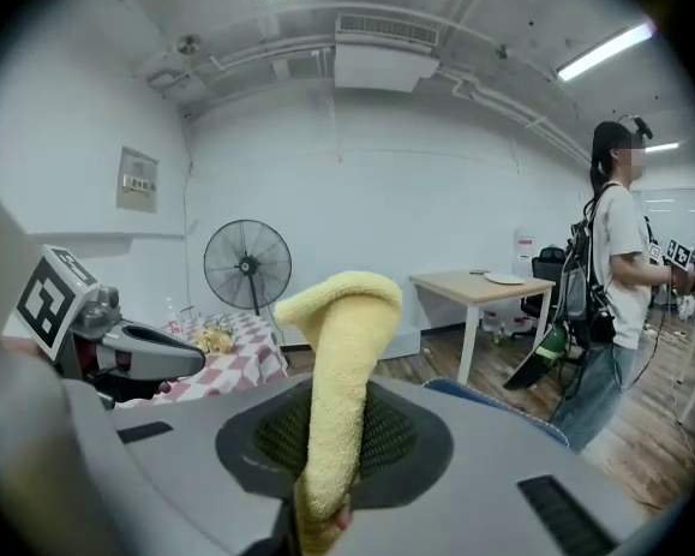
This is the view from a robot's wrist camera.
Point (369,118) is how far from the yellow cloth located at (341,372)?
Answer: 8 ft
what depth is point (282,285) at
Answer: 5 ft
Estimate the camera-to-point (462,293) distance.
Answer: 4 ft
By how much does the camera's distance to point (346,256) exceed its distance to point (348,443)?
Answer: 6 ft
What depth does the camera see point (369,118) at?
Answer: 5 ft
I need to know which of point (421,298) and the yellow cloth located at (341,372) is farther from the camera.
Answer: point (421,298)
